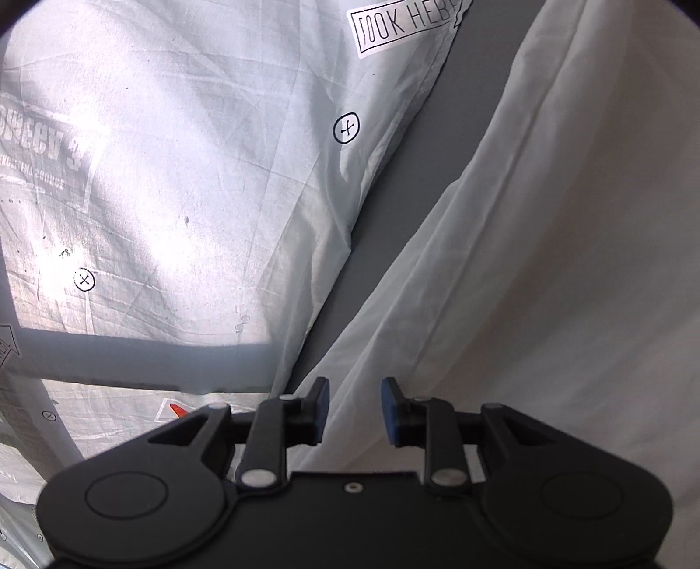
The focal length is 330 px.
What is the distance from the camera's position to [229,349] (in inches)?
15.59

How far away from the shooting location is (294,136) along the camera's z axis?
0.846 feet

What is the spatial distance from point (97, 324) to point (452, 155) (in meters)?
0.400

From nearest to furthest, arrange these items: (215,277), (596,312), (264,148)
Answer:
(596,312) < (264,148) < (215,277)

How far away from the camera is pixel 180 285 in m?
0.308

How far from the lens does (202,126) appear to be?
0.218 meters

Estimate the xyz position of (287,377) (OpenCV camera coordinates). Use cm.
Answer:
(-9.4, 10.3, 42.5)

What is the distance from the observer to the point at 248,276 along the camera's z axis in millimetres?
341

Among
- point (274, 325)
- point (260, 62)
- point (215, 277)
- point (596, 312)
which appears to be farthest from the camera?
point (274, 325)

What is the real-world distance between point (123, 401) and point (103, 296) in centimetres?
21.9

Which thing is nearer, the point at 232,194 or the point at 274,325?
the point at 232,194

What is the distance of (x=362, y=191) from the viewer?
29.2 centimetres

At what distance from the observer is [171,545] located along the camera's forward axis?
0.033m

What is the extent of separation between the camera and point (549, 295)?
137 mm

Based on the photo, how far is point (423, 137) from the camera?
0.793 feet

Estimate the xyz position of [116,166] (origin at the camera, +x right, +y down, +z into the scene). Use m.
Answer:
(-0.206, -0.117, 0.201)

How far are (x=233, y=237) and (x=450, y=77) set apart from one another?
0.252 meters

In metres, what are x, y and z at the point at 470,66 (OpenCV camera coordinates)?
(0.091, -0.187, 0.192)

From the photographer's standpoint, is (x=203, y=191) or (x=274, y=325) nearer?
(x=203, y=191)

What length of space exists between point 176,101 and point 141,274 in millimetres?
175

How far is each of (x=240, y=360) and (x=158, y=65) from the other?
0.365m

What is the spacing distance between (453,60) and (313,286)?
0.873ft

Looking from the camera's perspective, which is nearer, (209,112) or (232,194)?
(209,112)
